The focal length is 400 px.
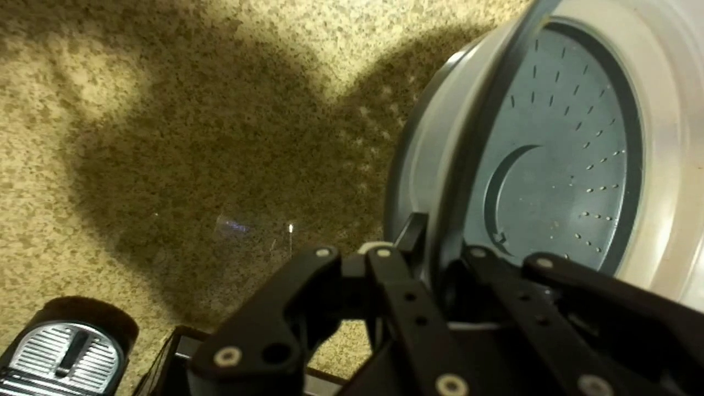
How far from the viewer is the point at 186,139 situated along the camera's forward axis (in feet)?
1.209

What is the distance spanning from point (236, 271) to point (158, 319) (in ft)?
0.347

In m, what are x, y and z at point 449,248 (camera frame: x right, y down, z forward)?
(0.032, 0.017, 0.135)

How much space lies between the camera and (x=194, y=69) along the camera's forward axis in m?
0.343

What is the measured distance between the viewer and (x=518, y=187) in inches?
8.44

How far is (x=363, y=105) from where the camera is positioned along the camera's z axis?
379mm

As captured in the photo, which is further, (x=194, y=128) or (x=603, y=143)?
(x=194, y=128)

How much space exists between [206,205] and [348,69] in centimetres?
19.1

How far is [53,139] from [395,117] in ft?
1.000

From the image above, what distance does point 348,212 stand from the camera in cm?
42.7

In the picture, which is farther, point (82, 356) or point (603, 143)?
point (82, 356)

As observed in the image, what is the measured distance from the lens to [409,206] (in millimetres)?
168

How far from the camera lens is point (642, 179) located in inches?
9.03

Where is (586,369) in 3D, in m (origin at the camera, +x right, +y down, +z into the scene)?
(0.042, 0.031, 0.073)

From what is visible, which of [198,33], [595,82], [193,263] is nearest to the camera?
[595,82]

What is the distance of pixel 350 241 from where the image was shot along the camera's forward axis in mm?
444

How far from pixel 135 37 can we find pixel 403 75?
0.747ft

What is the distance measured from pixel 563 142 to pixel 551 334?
15.9cm

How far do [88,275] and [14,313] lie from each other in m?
0.090

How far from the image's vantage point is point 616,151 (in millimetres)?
224

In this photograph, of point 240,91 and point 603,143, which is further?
point 240,91

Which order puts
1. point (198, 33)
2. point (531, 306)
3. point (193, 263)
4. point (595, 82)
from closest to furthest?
point (531, 306) → point (595, 82) → point (198, 33) → point (193, 263)

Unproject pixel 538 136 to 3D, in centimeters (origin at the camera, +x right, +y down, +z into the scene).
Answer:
(9.5, -3.2, 20.9)
